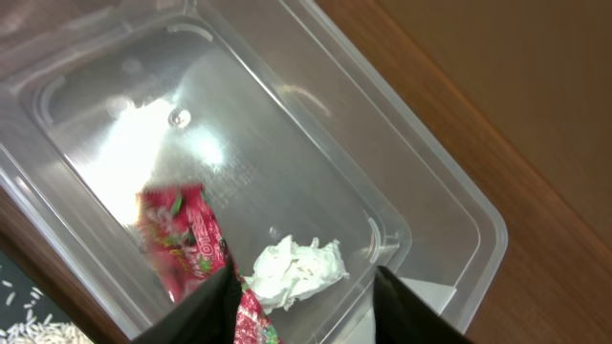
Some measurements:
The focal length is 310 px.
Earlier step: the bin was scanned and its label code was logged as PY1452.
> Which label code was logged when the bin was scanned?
PY1452
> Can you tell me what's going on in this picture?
A dark gripper reaches over a clear plastic container holding a red patterned item and a crumpled white item, on a brown wooden surface.
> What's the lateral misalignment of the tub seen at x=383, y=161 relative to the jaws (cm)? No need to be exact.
Roughly 6 centimetres right for the tub seen at x=383, y=161.
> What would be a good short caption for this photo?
A gripper hovers over a see-through bin with a couple of items inside.
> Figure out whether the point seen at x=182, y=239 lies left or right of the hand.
The answer is left.
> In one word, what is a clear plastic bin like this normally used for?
Storage
